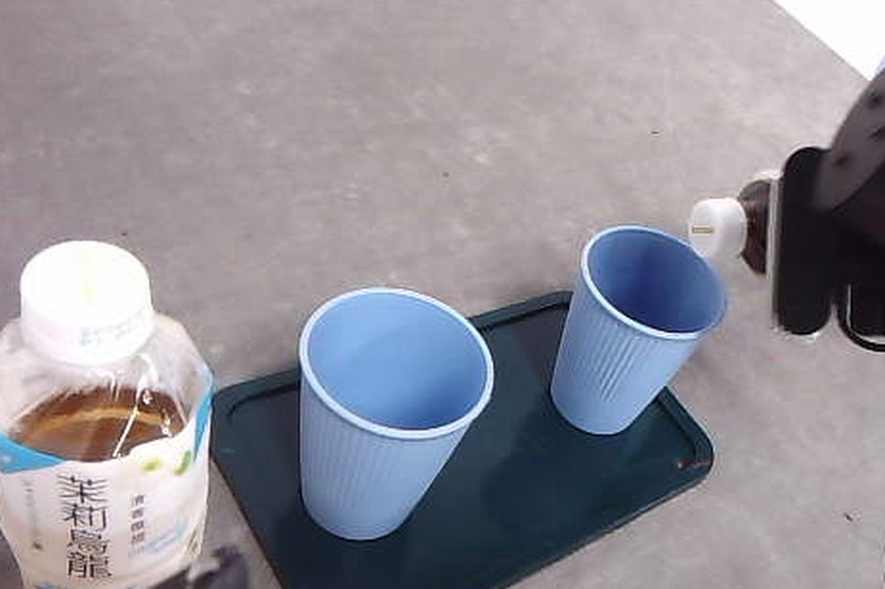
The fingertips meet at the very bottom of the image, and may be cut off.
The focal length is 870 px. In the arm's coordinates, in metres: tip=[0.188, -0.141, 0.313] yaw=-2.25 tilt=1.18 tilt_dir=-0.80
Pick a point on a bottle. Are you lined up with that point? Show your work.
Bottle: at (90, 392)
Going straight down, the gripper lands: below the image
Offset right in the image ≈ -0.110 m
Offset up in the image ≈ 0.099 m
Image right, in the arm's axes = (cos(yaw), sin(yaw)) = (cos(-2.25), sin(-2.25)) = (-0.628, -0.778)
Image up, in the arm's axes = (-sin(yaw), cos(yaw)) = (0.778, -0.628)
Move = offset right × image right + offset up × image up = -0.110 × (-0.628, -0.778) + 0.099 × (0.778, -0.628) = (0.146, 0.023) m
Target = tip + move = (0.188, -0.141) + (0.146, 0.023) = (0.334, -0.118) m
Distance to move = √(0.146² + 0.023²) = 0.148 m
Lined up (within 0.02 m)? 0.148 ≥ 0.02, so no
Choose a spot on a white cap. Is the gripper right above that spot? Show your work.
White cap: at (86, 303)
Going straight down, the gripper lands: below the image
Offset right in the image ≈ -0.110 m
Offset up in the image ≈ 0.106 m
Image right, in the arm's axes = (cos(yaw), sin(yaw)) = (cos(-2.25), sin(-2.25)) = (-0.628, -0.778)
Image up, in the arm's axes = (-sin(yaw), cos(yaw)) = (0.778, -0.628)
Move = offset right × image right + offset up × image up = -0.110 × (-0.628, -0.778) + 0.106 × (0.778, -0.628) = (0.152, 0.019) m
Target = tip + move = (0.188, -0.141) + (0.152, 0.019) = (0.340, -0.122) m
Distance to move = √(0.152² + 0.019²) = 0.153 m
Lined up (within 0.02 m)? 0.153 ≥ 0.02, so no
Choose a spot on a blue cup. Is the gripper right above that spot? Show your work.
Blue cup: at (396, 370)
Going straight down, the gripper lands: below the image
Offset right in the image ≈ -0.029 m
Offset up in the image ≈ 0.235 m
Image right, in the arm's axes = (cos(yaw), sin(yaw)) = (cos(-2.25), sin(-2.25)) = (-0.628, -0.778)
Image up, in the arm's axes = (-sin(yaw), cos(yaw)) = (0.778, -0.628)
Move = offset right × image right + offset up × image up = -0.029 × (-0.628, -0.778) + 0.235 × (0.778, -0.628) = (0.201, -0.125) m
Target = tip + move = (0.188, -0.141) + (0.201, -0.125) = (0.389, -0.266) m
Distance to move = √(0.201² + (-0.125)²) = 0.237 m
Lined up (within 0.02 m)? 0.237 ≥ 0.02, so no
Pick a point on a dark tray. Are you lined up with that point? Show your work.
Dark tray: at (532, 488)
Going straight down, the gripper lands: below the image
Offset right in the image ≈ 0.057 m
Offset up in the image ≈ 0.234 m
Image right, in the arm's axes = (cos(yaw), sin(yaw)) = (cos(-2.25), sin(-2.25)) = (-0.628, -0.778)
Image up, in the arm's axes = (-sin(yaw), cos(yaw)) = (0.778, -0.628)
Move = offset right × image right + offset up × image up = 0.057 × (-0.628, -0.778) + 0.234 × (0.778, -0.628) = (0.146, -0.191) m
Target = tip + move = (0.188, -0.141) + (0.146, -0.191) = (0.334, -0.332) m
Distance to move = √(0.146² + (-0.191)²) = 0.240 m
Lined up (within 0.02 m)? 0.240 ≥ 0.02, so no
